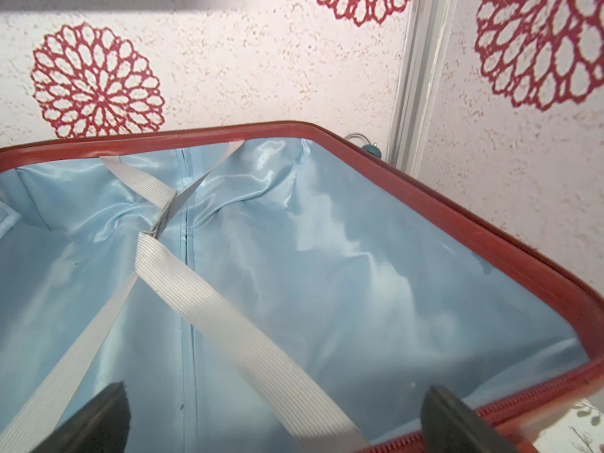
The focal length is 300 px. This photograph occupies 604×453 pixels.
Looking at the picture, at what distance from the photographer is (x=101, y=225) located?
1.217ft

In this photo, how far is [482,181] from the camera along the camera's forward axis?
406 mm

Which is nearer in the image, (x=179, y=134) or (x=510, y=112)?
(x=510, y=112)

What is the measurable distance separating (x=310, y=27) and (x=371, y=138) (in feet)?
0.62

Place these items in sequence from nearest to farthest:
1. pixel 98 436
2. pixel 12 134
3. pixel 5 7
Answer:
pixel 98 436, pixel 5 7, pixel 12 134

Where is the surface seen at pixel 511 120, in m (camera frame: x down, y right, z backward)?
(-0.108, 0.229, -0.358)

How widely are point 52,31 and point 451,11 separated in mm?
513

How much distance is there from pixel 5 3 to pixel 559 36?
0.60 m

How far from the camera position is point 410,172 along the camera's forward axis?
53.6 cm

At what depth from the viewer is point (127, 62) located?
0.40m

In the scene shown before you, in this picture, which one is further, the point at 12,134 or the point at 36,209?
the point at 12,134

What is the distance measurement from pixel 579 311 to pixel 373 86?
1.344ft

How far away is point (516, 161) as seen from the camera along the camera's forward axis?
35.8 cm

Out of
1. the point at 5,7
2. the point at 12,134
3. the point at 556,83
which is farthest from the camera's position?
the point at 12,134

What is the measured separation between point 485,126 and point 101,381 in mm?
472

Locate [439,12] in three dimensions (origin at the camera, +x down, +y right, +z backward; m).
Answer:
(-0.266, 0.181, -0.426)

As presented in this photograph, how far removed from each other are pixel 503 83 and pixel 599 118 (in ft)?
0.35

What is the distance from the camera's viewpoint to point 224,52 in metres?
0.42

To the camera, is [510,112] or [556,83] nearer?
[556,83]

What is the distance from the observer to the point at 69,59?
0.38m

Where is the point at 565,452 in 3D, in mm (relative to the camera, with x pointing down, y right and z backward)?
(147, 181, -225)

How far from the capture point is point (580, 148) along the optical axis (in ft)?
0.97

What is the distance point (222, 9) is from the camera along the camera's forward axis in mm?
401
